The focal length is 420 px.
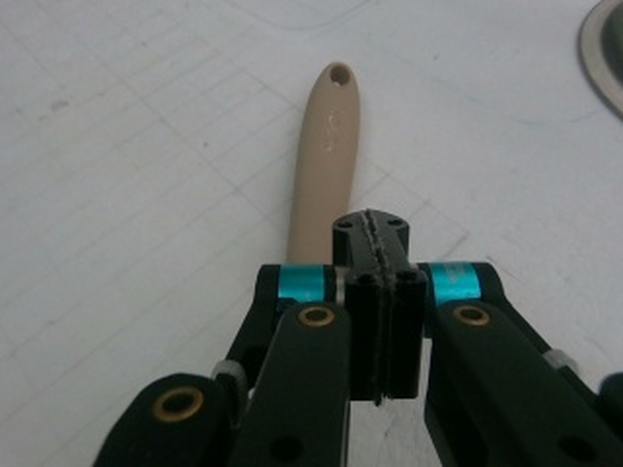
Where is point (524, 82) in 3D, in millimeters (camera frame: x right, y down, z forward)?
(100, -71, 194)

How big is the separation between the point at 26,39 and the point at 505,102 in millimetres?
260

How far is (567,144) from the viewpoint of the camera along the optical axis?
0.172m

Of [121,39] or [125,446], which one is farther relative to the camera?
[121,39]

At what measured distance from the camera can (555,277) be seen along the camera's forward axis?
0.467ft

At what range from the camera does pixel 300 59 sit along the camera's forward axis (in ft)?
0.704

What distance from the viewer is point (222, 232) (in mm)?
163

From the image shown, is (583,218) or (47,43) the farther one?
(47,43)

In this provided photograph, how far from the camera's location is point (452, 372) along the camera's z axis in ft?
0.198

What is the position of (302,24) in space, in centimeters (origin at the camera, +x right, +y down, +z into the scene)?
(-0.5, -11.4, 23.1)

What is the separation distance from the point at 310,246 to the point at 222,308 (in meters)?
0.037

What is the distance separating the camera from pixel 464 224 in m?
0.156

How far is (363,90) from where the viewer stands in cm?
19.9

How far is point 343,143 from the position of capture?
0.559ft

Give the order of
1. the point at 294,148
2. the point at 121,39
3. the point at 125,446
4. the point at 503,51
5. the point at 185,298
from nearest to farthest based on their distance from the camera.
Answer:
1. the point at 125,446
2. the point at 185,298
3. the point at 294,148
4. the point at 503,51
5. the point at 121,39

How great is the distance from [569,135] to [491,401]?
16.5cm

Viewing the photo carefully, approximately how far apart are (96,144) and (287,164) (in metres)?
0.089

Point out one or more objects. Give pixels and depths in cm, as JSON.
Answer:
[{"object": "handle", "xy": [324, 166], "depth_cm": 16.4}]
